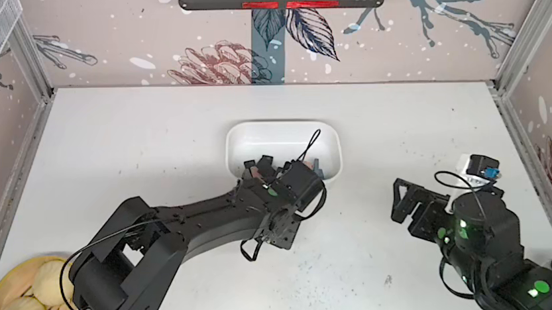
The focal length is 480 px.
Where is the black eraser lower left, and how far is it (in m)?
(266, 165), 1.035 m
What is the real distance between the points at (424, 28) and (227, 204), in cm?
79.6
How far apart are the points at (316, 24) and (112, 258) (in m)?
0.81
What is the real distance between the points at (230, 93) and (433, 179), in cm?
73.2
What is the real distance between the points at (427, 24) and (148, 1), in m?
0.67
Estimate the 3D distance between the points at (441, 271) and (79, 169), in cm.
76.8
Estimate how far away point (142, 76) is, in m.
1.26
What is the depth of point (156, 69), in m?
1.25
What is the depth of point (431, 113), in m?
1.19
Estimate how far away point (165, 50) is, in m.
1.21
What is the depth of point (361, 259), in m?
0.94
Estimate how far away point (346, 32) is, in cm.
118.2
